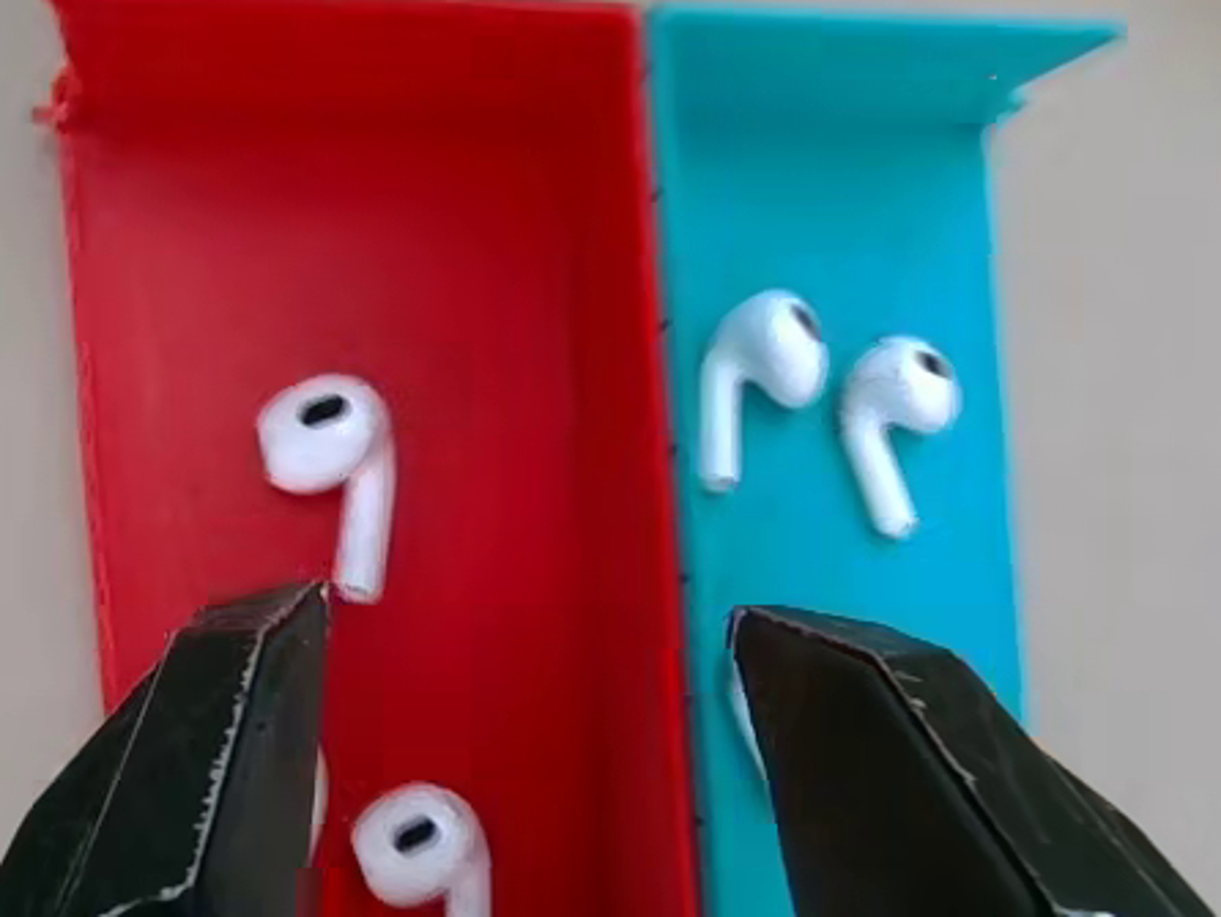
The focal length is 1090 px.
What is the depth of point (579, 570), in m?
0.165
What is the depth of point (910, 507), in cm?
17.4
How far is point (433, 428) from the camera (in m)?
0.160
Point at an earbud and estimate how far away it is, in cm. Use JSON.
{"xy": [765, 343], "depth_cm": 16.3}
